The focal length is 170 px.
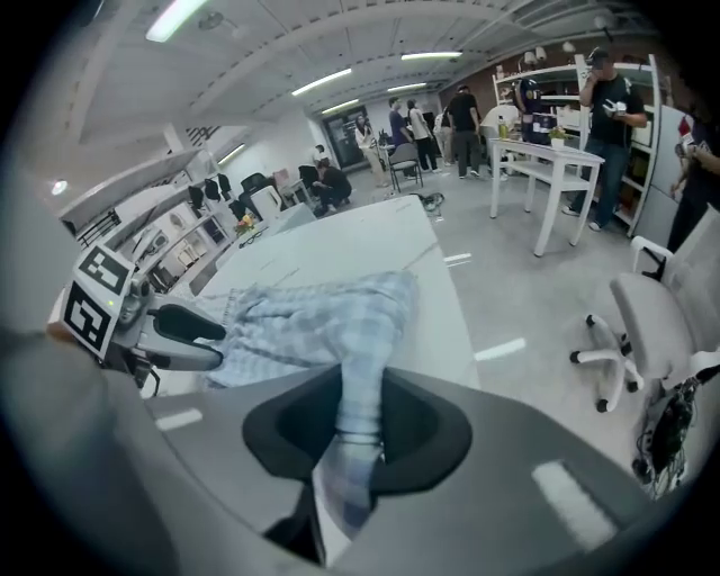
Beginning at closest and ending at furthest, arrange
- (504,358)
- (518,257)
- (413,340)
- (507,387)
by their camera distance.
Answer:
1. (413,340)
2. (507,387)
3. (504,358)
4. (518,257)

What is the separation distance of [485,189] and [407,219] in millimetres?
2729

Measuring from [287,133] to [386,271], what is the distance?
19.869 feet

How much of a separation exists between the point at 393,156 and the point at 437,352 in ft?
10.180

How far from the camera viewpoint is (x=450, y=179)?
2.645 metres

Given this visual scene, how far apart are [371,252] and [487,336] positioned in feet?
2.932

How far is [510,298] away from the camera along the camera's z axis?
0.863m

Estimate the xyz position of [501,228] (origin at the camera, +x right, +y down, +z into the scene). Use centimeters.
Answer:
(132.0, -51.5, 132.4)

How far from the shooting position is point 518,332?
71.5 centimetres

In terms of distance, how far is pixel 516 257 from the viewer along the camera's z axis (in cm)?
104.9

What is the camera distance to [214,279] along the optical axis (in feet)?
1.560

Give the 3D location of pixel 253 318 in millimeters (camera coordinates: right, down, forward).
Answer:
(-129, 43, 176)

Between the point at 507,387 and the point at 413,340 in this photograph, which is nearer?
the point at 413,340

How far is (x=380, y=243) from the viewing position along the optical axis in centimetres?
28.0

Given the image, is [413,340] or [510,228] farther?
[510,228]

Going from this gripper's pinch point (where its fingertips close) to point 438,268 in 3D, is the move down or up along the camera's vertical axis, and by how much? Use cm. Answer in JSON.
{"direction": "up", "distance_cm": 7.0}

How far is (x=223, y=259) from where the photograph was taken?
3.283 feet

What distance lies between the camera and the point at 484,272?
3.497 feet

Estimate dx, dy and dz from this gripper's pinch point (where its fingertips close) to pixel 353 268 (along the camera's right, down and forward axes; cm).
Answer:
(-0.8, -7.4, 14.6)

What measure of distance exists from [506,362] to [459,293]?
0.510 metres

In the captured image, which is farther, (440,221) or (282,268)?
(440,221)

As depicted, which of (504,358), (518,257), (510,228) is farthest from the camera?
(510,228)

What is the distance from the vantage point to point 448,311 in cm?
14.8

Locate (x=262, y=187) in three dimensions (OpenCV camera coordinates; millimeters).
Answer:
(-1202, -1133, 1684)

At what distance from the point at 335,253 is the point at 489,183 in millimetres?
3167

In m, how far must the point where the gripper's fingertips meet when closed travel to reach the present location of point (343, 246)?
0.241

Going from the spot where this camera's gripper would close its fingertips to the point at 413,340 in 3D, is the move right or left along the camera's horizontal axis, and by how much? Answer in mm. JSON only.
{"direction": "right", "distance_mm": 50}
